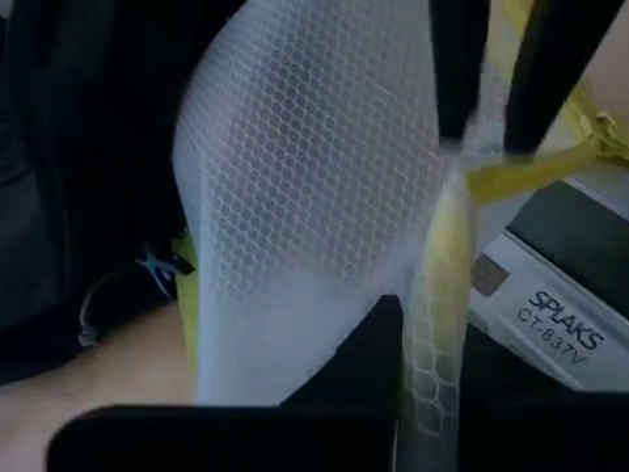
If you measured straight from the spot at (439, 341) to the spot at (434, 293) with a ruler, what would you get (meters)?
0.011m.
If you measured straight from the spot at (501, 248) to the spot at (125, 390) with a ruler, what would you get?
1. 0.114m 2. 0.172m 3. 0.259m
3.
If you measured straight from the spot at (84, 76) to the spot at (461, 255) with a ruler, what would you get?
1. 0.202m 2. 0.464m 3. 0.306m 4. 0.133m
1.
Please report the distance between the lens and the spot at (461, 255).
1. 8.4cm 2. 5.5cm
1.
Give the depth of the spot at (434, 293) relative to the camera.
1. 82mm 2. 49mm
1.
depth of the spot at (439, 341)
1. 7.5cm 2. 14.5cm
1.
